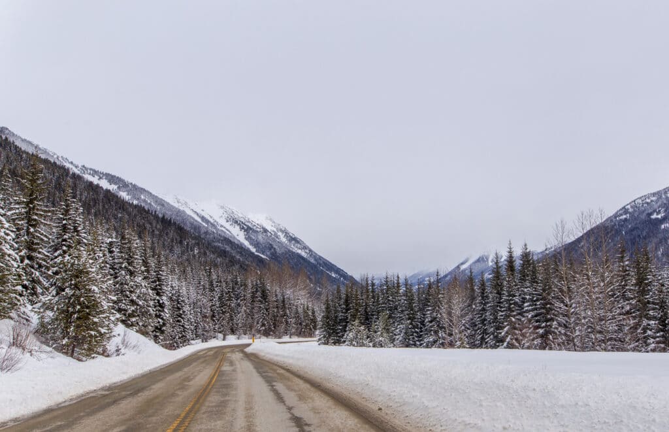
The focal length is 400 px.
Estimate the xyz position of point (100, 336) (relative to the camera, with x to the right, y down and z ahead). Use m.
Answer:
(-13.66, 7.03, 23.12)

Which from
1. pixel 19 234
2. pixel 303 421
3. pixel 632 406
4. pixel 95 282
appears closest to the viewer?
pixel 632 406

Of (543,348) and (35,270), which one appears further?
(543,348)

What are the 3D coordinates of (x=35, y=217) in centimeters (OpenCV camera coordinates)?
(-2403, 11, 3178)

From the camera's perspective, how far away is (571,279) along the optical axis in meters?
40.0

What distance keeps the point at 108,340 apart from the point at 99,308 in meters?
3.64

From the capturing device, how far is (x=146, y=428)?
866 cm

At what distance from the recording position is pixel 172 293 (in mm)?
63500

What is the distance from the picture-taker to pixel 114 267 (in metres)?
45.3

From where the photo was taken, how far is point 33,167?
104 ft

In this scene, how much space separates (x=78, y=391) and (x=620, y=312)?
42.0 metres

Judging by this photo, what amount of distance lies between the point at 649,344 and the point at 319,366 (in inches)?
1212

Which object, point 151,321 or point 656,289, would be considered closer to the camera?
point 656,289

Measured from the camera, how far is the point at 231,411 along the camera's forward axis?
10.4 m

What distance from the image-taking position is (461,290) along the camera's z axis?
73.8 m

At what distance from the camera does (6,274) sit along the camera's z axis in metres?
20.7

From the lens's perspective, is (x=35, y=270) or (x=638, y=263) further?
(x=638, y=263)

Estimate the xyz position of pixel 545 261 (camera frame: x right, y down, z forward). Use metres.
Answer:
(23.19, 5.03, 43.50)

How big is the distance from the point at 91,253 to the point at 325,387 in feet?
69.4

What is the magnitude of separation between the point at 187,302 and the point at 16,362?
2284 inches

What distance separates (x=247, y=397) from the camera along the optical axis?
12648 mm

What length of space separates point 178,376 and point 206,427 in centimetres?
1249

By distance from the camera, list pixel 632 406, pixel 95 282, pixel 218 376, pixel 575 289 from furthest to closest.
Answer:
pixel 575 289 → pixel 95 282 → pixel 218 376 → pixel 632 406
